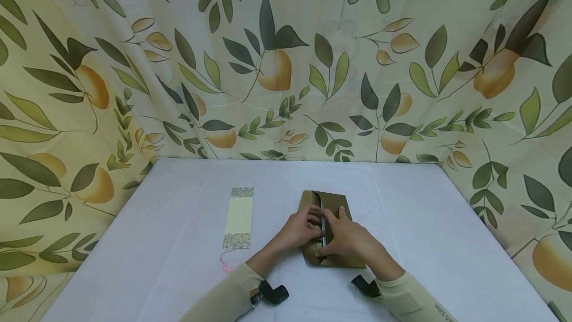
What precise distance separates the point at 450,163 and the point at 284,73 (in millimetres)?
600

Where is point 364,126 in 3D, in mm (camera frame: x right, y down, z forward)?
(261, -116, 639)

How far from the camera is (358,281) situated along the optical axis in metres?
0.431

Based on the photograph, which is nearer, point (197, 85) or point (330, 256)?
point (330, 256)

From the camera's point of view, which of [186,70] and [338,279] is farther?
[186,70]

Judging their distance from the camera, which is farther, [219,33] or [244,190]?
[244,190]

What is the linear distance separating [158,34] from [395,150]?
0.758m

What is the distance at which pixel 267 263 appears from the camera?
43.3 cm

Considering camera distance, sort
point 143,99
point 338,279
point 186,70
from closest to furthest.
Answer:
point 338,279, point 186,70, point 143,99

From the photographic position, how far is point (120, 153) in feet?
1.951

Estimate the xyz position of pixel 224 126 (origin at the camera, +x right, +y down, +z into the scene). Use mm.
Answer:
(-164, -122, 667)

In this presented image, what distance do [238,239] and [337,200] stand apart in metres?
0.290

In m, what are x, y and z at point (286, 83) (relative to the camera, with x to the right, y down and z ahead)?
(0.026, -0.226, 0.562)

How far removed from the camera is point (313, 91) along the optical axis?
1.872ft

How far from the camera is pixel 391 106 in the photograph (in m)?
0.602

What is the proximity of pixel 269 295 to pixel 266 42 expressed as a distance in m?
0.595

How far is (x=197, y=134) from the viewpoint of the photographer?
702 millimetres

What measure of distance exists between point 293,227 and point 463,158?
0.537m

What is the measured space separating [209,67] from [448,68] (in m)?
0.559

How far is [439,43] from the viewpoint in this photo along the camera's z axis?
46.9 cm

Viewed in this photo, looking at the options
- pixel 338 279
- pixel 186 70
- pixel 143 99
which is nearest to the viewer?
pixel 338 279

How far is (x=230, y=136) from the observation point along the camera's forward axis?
70.1 centimetres

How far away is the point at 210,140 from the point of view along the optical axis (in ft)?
2.346
